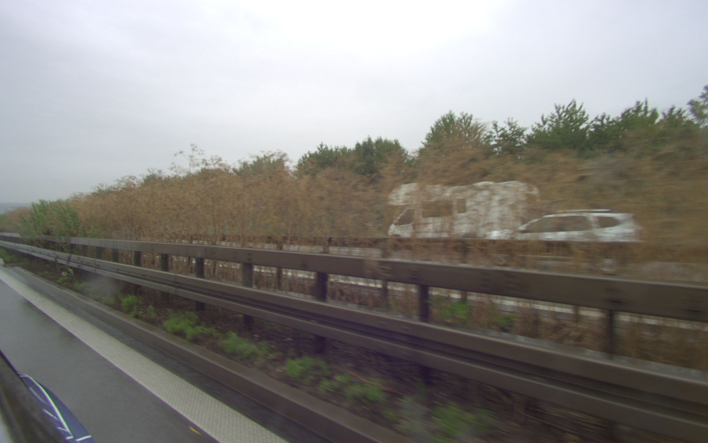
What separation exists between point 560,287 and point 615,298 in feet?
0.96

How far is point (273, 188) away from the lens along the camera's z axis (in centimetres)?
594

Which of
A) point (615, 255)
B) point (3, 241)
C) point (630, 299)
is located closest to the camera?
point (630, 299)

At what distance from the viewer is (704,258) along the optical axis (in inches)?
89.9

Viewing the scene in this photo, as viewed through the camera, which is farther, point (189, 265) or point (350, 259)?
point (189, 265)

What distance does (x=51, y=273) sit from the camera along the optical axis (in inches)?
418

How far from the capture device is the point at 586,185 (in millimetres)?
3504

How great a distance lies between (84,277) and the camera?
9718mm

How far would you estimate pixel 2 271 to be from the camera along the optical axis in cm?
1223

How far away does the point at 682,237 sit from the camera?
265 centimetres

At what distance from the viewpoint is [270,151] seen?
6151 millimetres

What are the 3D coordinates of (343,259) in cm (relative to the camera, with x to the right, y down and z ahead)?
(-18, 60, 613)

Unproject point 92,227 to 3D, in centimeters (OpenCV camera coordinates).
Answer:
(-768, 17, 1084)

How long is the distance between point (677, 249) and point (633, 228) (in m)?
0.41

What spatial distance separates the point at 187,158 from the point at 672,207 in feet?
28.7

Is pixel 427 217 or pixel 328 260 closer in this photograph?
pixel 427 217

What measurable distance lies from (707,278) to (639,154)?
4.51ft

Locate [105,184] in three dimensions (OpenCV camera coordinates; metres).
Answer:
(-7.23, -1.05, 10.73)

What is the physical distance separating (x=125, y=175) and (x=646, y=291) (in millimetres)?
10572

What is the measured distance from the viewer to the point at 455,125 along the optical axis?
3.32m

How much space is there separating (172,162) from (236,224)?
3230 millimetres

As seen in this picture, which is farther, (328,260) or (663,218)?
(328,260)

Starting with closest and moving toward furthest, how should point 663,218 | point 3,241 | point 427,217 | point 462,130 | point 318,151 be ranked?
point 663,218 < point 462,130 < point 427,217 < point 3,241 < point 318,151
